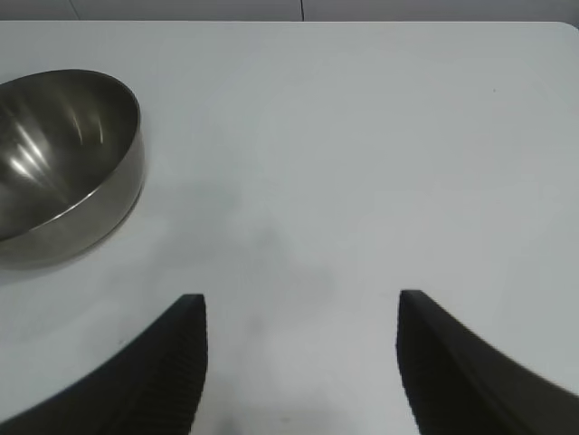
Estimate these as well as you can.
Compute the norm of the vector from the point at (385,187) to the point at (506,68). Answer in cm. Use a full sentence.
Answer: From the point at (385,187) to the point at (506,68) it is 22.3 cm.
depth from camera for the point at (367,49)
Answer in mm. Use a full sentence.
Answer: In this image, the depth of the point at (367,49) is roughly 537 mm.
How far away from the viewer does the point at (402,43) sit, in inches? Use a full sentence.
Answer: The distance between the lens and the point at (402,43) is 21.3 in.
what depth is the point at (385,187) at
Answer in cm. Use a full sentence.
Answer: The z-distance from the camera to the point at (385,187) is 38.6 cm.
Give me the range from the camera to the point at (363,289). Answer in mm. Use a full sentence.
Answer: Measured from the camera, the point at (363,289) is 321 mm away.
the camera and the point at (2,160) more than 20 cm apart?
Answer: yes
